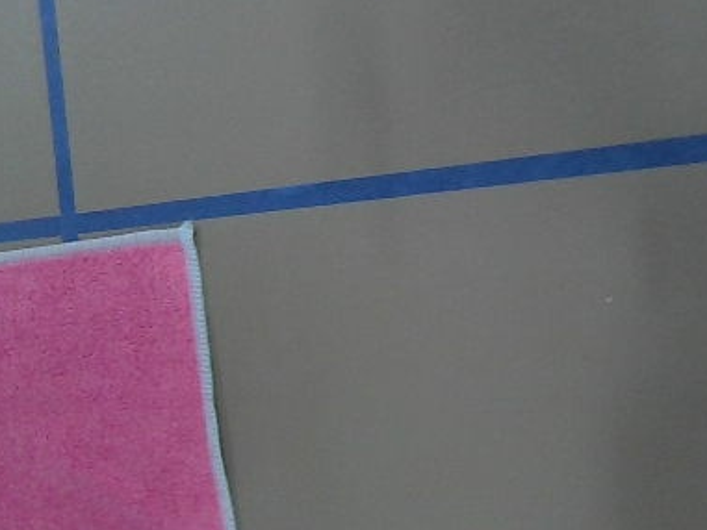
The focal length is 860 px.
How do the point at column 64, row 260 and the point at column 451, row 271 compare, which is closer to the camera?
Answer: point at column 451, row 271
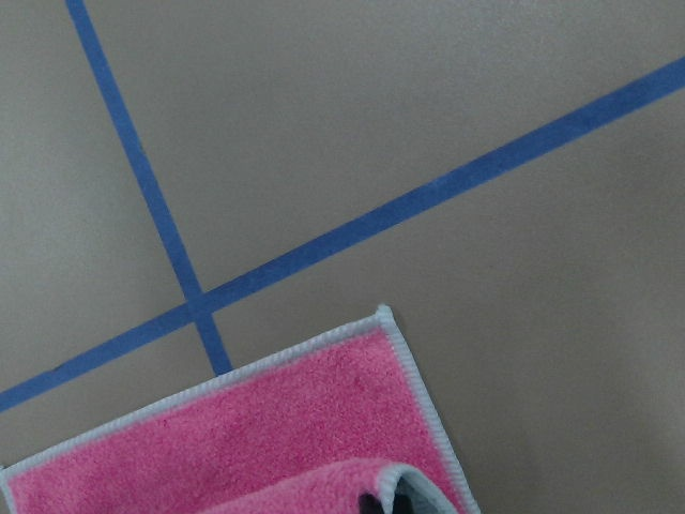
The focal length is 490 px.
How do the point at column 568, row 444 and the point at column 246, row 59 compare, which is closer to the camera?
Answer: point at column 568, row 444
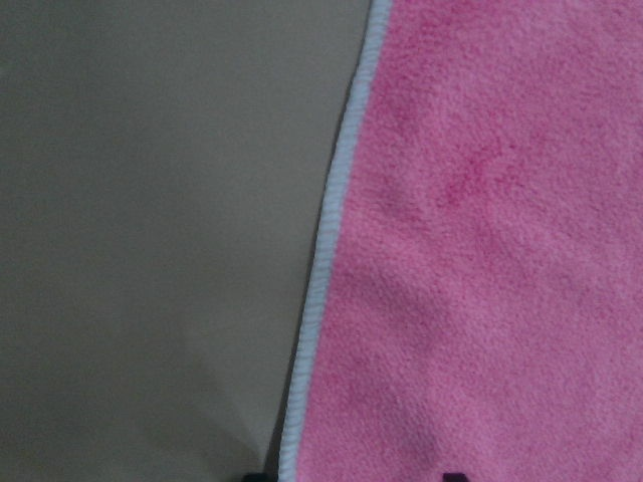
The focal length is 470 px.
How do the point at column 544, row 93 and the point at column 72, row 83 compare, which is closer to the camera?
Answer: point at column 72, row 83
